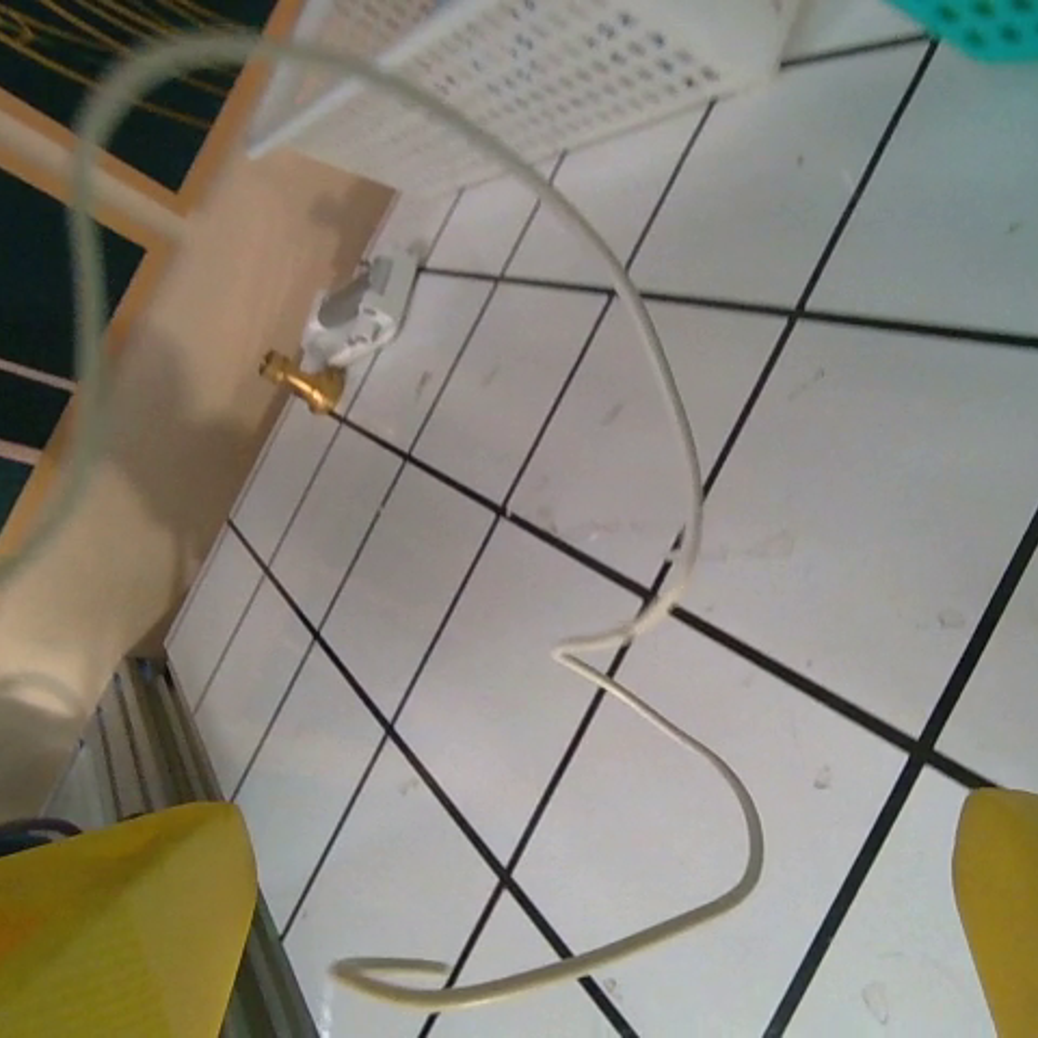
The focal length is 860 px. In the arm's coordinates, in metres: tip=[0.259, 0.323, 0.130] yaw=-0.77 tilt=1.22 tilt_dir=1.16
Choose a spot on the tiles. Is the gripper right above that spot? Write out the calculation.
Tiles: pixel (905, 498)
Spot straight below the gripper: (1023, 957)
Offset right in the image ≈ 0.003 m
Offset up in the image ≈ 0.105 m
Image right, in the arm's axes = (cos(yaw), sin(yaw)) = (cos(-0.77), sin(-0.77)) = (0.718, -0.696)
Image up, in the arm's axes = (-sin(yaw), cos(yaw)) = (0.696, 0.718)
Move = offset right · image right + offset up · image up = 0.003 · (0.718, -0.696) + 0.105 · (0.696, 0.718) = (0.075, 0.073) m
New position = tip + move = (0.259, 0.323) + (0.075, 0.073) = (0.334, 0.396) m
Length of the move = √(0.075² + 0.073²) = 0.105 m
Lined up (within 0.02 m)? 0.105 ≥ 0.02, so no
